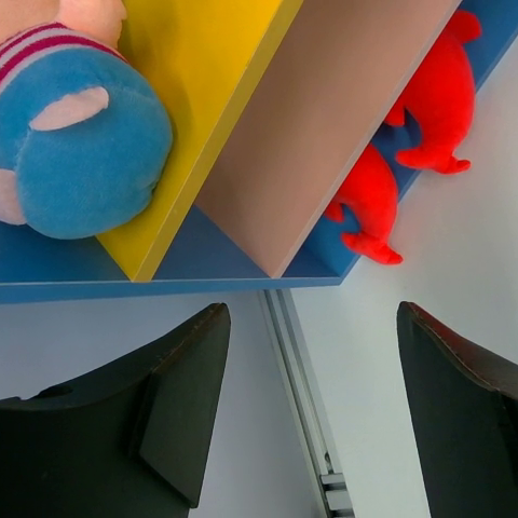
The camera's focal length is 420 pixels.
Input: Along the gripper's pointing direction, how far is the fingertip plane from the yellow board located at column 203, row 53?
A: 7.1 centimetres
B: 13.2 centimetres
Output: B
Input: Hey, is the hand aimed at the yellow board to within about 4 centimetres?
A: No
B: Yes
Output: A
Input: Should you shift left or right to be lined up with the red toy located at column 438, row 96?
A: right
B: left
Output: A
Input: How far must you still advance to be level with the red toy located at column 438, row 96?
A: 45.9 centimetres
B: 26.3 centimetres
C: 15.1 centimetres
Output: B
